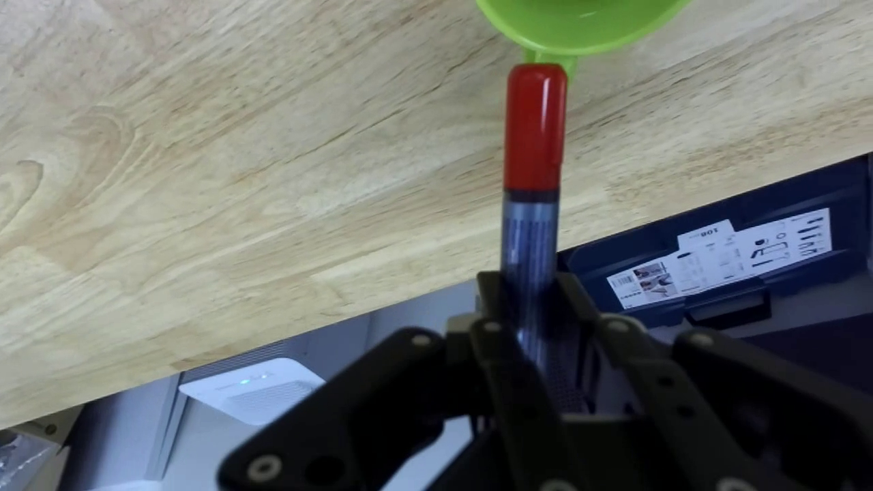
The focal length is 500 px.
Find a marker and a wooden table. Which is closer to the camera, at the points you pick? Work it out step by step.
Marker: pixel (531, 184), depth: about 15.0 cm
Wooden table: pixel (272, 171), depth: about 36.3 cm
Compare the depths: 15.0 < 36.3
Closer: marker
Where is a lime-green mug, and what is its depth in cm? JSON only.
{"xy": [587, 33], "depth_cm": 18.5}
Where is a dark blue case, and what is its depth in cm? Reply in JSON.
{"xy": [723, 255], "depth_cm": 71.9}
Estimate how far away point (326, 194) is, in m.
0.377
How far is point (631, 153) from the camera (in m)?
0.334
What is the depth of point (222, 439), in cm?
146.2
